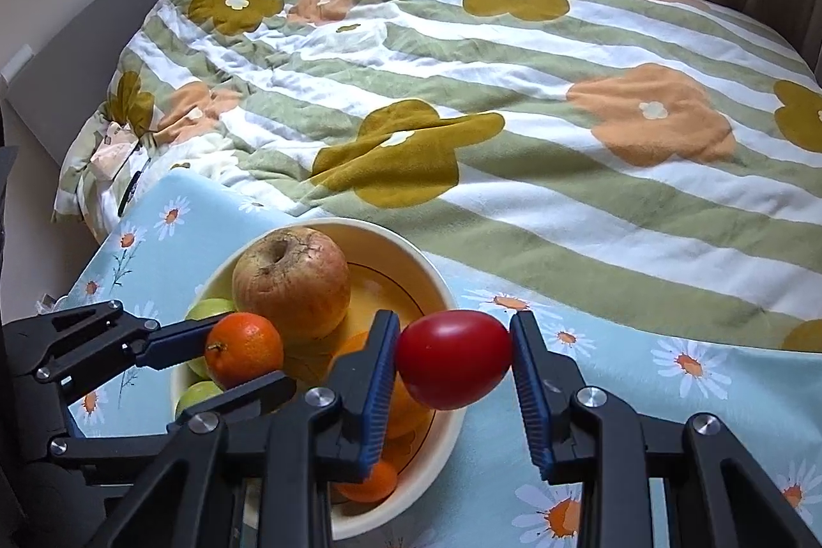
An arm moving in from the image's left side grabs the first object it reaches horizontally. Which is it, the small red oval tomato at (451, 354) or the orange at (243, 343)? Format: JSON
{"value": "the orange"}

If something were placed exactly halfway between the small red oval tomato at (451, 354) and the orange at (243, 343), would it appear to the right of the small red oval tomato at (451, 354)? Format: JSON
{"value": "no"}

